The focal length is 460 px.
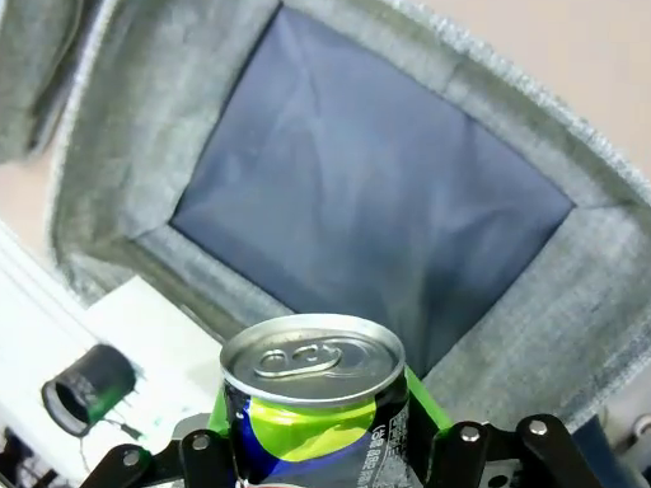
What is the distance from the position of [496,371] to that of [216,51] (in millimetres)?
253

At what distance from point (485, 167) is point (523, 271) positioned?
68mm

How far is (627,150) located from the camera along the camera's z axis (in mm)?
237

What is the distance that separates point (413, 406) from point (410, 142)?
17.7 cm

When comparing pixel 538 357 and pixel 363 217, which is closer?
pixel 538 357

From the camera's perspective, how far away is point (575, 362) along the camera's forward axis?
0.211 meters

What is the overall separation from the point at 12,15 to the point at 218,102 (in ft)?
0.459

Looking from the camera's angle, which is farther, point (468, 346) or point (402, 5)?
point (468, 346)

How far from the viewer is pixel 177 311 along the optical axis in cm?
27.7

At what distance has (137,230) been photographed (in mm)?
305

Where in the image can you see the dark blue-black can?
[317, 450]

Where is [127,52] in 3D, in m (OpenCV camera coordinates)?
(-0.100, -0.100, 0.210)

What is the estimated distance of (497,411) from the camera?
247 millimetres

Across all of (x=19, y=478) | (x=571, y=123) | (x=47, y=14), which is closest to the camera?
(x=571, y=123)

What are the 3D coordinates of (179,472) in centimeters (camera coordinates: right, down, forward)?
(-3.4, 5.4, 9.6)

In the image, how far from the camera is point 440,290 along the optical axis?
0.927 feet

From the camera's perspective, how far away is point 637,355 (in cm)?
17.1

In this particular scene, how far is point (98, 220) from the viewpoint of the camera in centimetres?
28.2
